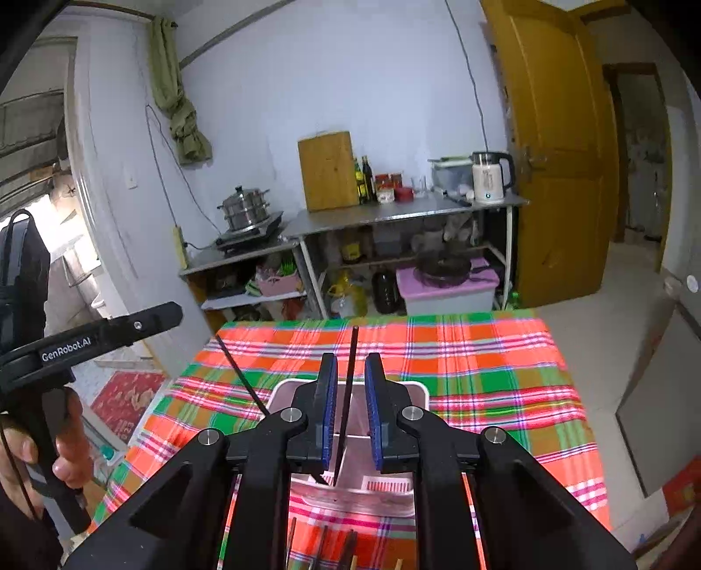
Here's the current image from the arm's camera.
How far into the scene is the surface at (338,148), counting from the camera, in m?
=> 1.372 m
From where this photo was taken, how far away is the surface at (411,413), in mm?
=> 79 mm
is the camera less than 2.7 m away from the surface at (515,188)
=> Yes
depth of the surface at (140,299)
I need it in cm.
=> 105.6 cm
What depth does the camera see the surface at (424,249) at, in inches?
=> 59.4 in
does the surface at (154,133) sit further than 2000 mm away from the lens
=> No
